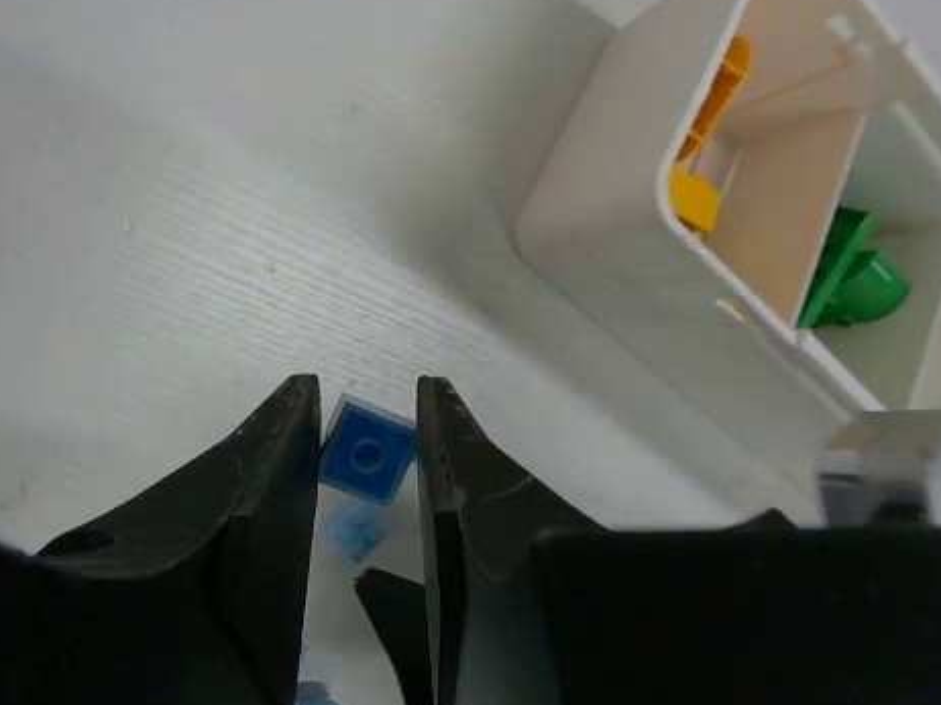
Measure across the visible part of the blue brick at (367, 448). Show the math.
Physical size ≈ 1.7 cm
Endpoints: (349, 493), (384, 410)
Size in the image = sqrt((384 - 349)^2 + (493 - 410)^2) = 90 px
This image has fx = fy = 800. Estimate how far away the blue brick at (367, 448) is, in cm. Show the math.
Distance from the camera = focal length * physical size / size in the image = 800 * 1.7 / 90 = 15.1 cm
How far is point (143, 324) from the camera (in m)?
0.253
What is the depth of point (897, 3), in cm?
48.2
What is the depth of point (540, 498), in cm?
8.8
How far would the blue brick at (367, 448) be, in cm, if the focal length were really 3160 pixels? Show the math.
Distance from the camera = focal length * physical size / size in the image = 3160 * 1.7 / 90 = 59.7 cm
